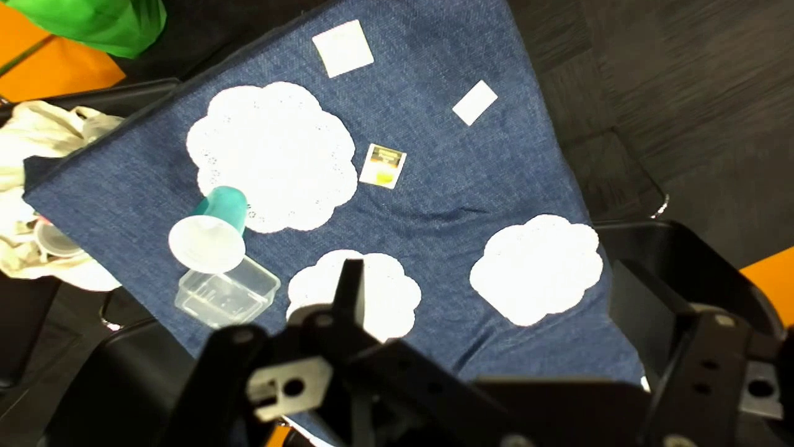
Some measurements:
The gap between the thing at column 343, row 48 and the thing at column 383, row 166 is 11.4cm.
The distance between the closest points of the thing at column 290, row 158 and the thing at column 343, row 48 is 3.8cm.
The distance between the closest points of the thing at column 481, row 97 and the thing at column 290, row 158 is 15.7cm.
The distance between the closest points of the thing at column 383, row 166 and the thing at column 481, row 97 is 9.8cm.
